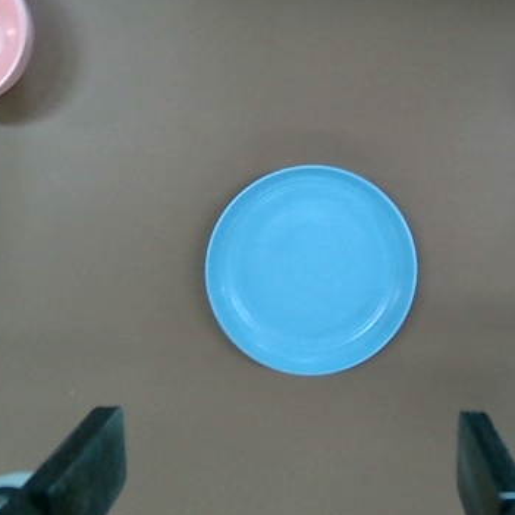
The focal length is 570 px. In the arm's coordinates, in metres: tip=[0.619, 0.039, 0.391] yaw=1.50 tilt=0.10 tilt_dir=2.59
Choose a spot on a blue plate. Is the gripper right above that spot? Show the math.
Blue plate: at (311, 260)
Where the gripper would land: (301, 267)
Gap right in the picture ≈ 0.010 m
Gap up in the picture ≈ 0.007 m
Picture right, in the arm's axes = (cos(yaw), sin(yaw)) = (cos(1.50), sin(1.50)) = (0.071, 0.997)
Picture up, in the arm's axes = (-sin(yaw), cos(yaw)) = (-0.997, 0.071)
Move = gap right · picture right + gap up · picture up = 0.010 · (0.071, 0.997) + 0.007 · (-0.997, 0.071) = (-0.006, 0.010) m
New position = tip + move = (0.619, 0.039) + (-0.006, 0.010) = (0.613, 0.049) m
Length of the move = √((-0.006)² + 0.010²) = 0.012 m
Lined up (within 0.02 m)? 0.012 < 0.02, so yes
